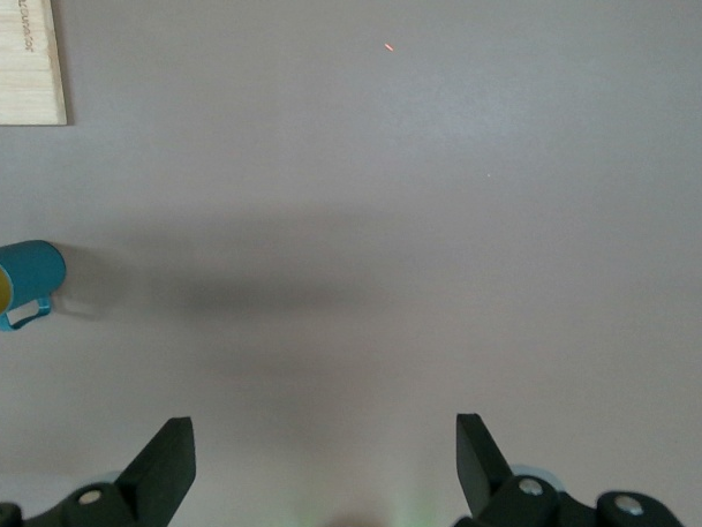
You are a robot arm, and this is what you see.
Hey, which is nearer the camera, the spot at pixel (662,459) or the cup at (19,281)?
cup at (19,281)
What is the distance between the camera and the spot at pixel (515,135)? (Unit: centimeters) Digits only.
53.5
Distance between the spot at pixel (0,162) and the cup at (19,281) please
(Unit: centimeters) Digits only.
17.8
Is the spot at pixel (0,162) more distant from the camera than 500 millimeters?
yep
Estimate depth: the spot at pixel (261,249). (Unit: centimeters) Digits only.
59.3
